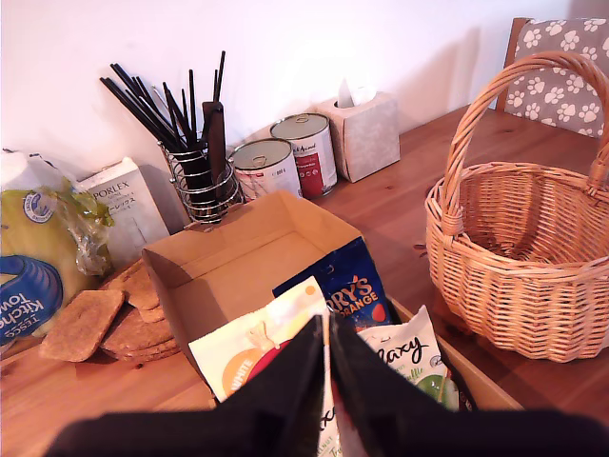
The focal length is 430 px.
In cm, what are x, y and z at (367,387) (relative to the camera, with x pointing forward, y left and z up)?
(8.6, -1.1, -3.1)

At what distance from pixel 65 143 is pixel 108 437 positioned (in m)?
0.651

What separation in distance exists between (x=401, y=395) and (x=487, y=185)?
479mm

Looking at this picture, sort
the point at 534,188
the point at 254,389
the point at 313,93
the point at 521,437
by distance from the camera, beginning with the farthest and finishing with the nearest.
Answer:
the point at 313,93 > the point at 534,188 > the point at 254,389 > the point at 521,437

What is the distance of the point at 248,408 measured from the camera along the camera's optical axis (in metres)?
0.080

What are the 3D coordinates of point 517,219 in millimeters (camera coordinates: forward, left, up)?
(523, -249, 17)

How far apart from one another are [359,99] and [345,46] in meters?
0.092

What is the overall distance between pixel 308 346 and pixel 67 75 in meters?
0.612

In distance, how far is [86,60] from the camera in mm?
575

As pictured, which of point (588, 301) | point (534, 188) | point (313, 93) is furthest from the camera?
point (313, 93)

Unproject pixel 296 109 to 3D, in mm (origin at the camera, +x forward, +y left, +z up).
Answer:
(754, 26, 217)

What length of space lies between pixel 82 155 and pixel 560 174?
2.024ft

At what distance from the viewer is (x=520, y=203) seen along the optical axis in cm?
51.4

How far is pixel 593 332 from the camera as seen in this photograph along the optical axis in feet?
1.231

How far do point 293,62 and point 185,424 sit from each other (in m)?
0.730

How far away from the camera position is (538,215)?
0.507 m

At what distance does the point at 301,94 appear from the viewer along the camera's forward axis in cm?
74.7

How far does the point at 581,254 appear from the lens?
18.52 inches

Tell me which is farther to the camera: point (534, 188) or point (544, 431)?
point (534, 188)

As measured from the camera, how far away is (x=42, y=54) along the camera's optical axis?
1.799ft

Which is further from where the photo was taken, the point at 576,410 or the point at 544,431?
the point at 576,410

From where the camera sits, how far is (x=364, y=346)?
107 mm

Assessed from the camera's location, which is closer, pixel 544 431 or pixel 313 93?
pixel 544 431
